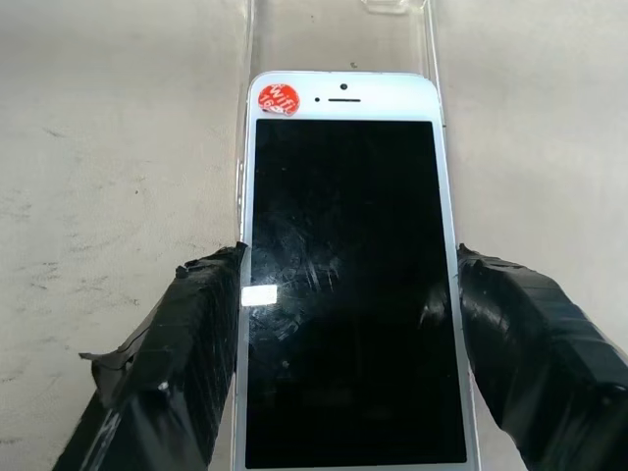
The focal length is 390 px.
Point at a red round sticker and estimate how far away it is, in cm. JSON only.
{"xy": [278, 98], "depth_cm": 11.6}
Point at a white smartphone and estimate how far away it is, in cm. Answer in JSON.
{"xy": [351, 380], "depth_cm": 9.2}
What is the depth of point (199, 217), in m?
0.116
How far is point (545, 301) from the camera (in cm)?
6.5
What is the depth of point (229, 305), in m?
0.083
